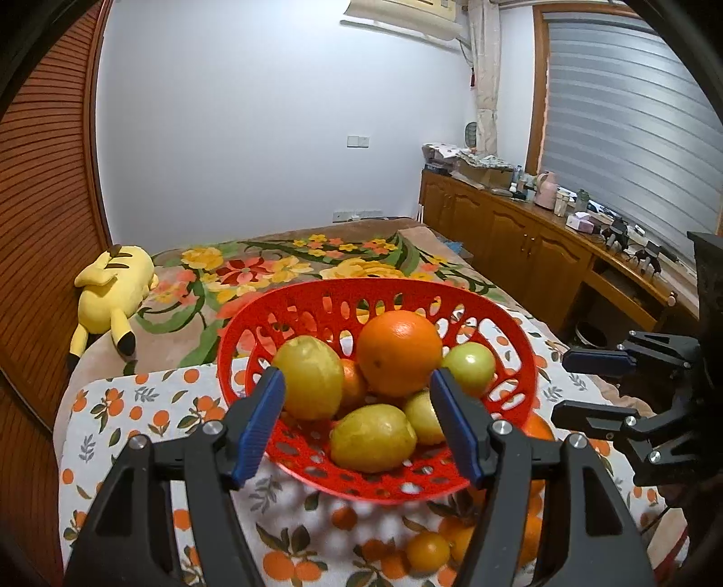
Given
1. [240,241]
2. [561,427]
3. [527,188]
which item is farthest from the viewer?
[527,188]

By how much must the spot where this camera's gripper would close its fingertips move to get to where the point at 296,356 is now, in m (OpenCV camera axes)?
(-0.047, 0.007, 0.071)

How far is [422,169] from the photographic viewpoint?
215.8cm

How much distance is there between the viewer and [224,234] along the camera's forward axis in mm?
1866

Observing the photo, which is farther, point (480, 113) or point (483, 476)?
point (480, 113)

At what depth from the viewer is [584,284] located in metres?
1.07

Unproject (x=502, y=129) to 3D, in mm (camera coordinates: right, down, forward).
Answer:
(1126, -1346, 1672)

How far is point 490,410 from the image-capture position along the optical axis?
203 mm

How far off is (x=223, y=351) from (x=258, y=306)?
0.07 meters

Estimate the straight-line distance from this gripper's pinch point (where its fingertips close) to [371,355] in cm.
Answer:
10.3

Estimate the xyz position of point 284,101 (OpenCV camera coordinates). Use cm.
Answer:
(-50.9, -135.2, 148.7)

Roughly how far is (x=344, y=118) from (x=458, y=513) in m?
2.15

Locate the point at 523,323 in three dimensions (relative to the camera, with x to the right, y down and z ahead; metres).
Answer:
(0.270, 0.039, 0.400)

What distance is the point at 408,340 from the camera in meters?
0.23

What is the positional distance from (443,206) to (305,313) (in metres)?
1.98

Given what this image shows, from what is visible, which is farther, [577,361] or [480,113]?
[480,113]

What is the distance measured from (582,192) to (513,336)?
1.65m

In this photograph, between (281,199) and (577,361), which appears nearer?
(577,361)

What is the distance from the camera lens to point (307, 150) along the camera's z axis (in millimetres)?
1759

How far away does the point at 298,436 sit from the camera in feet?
0.69

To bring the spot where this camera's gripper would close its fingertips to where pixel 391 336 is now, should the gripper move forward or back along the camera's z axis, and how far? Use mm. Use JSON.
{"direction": "forward", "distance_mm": 98}

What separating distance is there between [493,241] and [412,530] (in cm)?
174.1

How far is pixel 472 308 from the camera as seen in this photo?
0.889 feet

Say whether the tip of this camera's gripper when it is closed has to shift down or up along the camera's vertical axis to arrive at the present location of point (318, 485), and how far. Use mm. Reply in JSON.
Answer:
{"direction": "down", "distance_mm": 61}

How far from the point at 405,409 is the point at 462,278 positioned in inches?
37.62

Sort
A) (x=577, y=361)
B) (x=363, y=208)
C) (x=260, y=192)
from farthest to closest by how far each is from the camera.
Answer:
(x=363, y=208) → (x=260, y=192) → (x=577, y=361)

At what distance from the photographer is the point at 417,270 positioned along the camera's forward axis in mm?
1114
